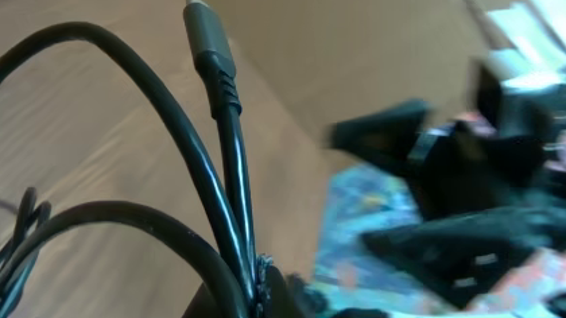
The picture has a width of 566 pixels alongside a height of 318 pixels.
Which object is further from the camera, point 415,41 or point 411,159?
point 415,41

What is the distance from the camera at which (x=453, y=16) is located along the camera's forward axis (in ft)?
2.816

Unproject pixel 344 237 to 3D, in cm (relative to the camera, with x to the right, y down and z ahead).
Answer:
(16.6, 21.5, 124.2)

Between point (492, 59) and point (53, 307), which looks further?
point (53, 307)

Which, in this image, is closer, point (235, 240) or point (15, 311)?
point (235, 240)

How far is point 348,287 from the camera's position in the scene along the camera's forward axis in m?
1.331

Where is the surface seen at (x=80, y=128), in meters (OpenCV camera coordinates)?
(-0.246, -0.036, 0.513)

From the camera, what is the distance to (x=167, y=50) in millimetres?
732

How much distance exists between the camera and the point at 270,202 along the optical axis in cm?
79.5

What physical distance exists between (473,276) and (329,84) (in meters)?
0.751

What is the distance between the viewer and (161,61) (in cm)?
70.1

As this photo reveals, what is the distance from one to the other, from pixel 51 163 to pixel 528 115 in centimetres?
44.5

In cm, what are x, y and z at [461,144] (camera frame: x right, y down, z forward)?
(12.7, -1.1, 32.3)

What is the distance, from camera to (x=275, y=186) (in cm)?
83.6

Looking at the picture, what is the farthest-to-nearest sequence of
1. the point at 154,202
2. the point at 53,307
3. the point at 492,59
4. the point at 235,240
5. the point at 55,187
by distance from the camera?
the point at 154,202, the point at 55,187, the point at 53,307, the point at 492,59, the point at 235,240

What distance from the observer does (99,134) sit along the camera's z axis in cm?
53.6

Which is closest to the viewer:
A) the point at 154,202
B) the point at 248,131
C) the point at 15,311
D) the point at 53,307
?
the point at 15,311

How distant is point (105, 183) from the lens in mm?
513

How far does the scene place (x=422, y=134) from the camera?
1.117 feet

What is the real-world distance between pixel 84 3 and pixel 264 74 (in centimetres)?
45.7

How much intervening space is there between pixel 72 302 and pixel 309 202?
0.561 m

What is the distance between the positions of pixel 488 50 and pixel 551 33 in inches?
4.35
